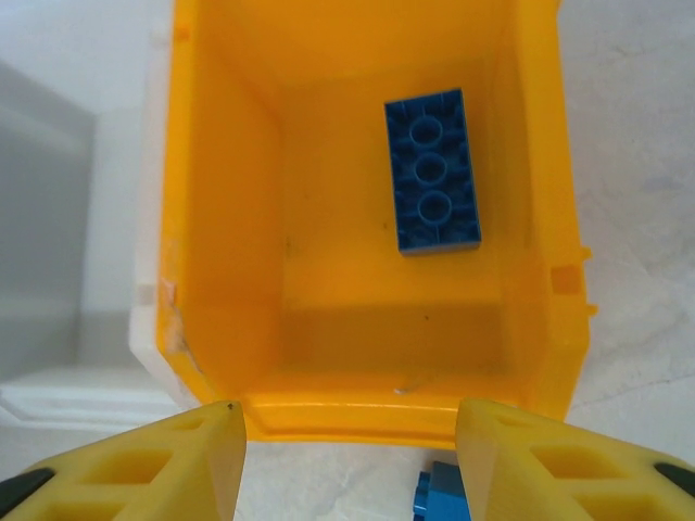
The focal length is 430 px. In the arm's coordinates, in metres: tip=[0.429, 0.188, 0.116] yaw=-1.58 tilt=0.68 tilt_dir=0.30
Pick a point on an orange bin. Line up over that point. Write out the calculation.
Orange bin: at (207, 218)
Spot straight below the gripper: (386, 394)
Error right in the picture: about -0.056 m
Error up in the picture: about 0.058 m
Picture right, in the arm's axes = (cos(yaw), sin(yaw)) = (cos(-1.58), sin(-1.58)) = (-0.009, -1.000)
Picture up, in the arm's axes = (-sin(yaw), cos(yaw)) = (1.000, -0.009)
Move = error right * picture right + error up * picture up = -0.056 * (-0.009, -1.000) + 0.058 * (1.000, -0.009) = (0.059, 0.055) m
Target = tip + move = (0.429, 0.188) + (0.059, 0.055) = (0.488, 0.243) m
Distance to move = sqrt(0.059^2 + 0.055^2) = 0.081 m
Already lined up (within 0.02 m)? 0.081 >= 0.02, so no
